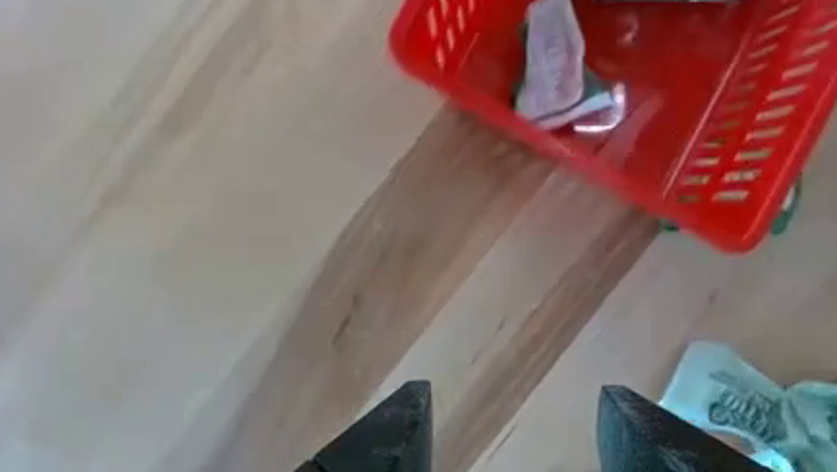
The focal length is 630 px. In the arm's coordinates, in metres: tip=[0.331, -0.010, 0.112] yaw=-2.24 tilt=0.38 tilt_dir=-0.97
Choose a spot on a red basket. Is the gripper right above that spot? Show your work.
Red basket: pixel (735, 70)
Going straight down, the gripper lands at: (459, 367)
Error right in the image ≈ 0.097 m
Error up in the image ≈ 0.105 m
Image right, in the arm's axes = (cos(yaw), sin(yaw)) = (cos(-2.24), sin(-2.24)) = (-0.620, -0.784)
Image up, in the arm's axes = (-sin(yaw), cos(yaw)) = (0.784, -0.620)
Move = error right · image right + error up · image up = 0.097 · (-0.620, -0.784) + 0.105 · (0.784, -0.620) = (0.022, -0.141) m
Target = tip + move = (0.331, -0.010) + (0.022, -0.141) = (0.353, -0.151) m
Distance to move = √(0.022² + (-0.141)²) = 0.143 m
Lined up (within 0.02 m)? 0.143 ≥ 0.02, so no
